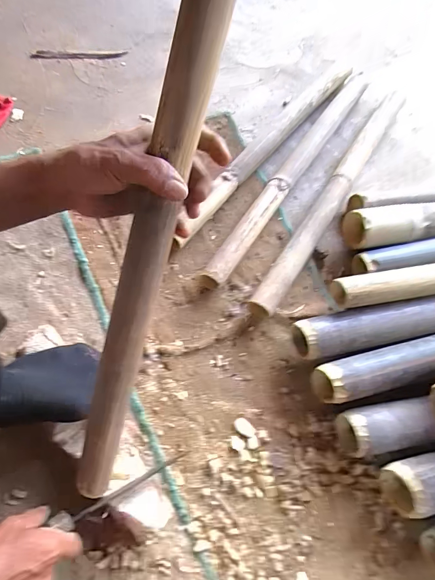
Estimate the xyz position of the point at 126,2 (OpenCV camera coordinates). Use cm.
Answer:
(-24.7, -74.3, 87.5)

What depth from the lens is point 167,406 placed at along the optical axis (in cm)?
57.6

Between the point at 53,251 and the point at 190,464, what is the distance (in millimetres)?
430

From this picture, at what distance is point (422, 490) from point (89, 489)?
1.427 ft

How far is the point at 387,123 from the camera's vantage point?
87.3 cm

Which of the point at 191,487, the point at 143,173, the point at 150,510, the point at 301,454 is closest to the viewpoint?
the point at 143,173

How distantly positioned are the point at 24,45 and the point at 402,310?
3.240 feet

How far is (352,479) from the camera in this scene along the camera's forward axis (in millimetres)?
602

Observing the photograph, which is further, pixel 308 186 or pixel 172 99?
pixel 308 186

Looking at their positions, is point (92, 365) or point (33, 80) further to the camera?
point (33, 80)

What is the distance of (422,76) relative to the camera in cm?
98.1

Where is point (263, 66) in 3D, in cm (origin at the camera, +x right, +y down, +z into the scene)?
(9.6, -54.5, 89.3)

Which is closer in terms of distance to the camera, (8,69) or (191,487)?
(191,487)

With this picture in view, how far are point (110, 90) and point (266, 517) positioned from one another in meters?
0.880

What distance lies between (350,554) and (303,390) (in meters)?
0.231

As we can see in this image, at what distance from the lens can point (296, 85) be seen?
0.895 meters

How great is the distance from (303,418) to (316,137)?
545mm

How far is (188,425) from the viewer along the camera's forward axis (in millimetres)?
574

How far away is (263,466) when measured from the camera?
1.897 feet

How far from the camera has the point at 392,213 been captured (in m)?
0.699

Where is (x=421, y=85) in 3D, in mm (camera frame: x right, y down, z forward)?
(474, -502, 970)

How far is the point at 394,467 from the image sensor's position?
1.858 ft

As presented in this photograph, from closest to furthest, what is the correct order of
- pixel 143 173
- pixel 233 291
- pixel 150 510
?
pixel 143 173 < pixel 150 510 < pixel 233 291
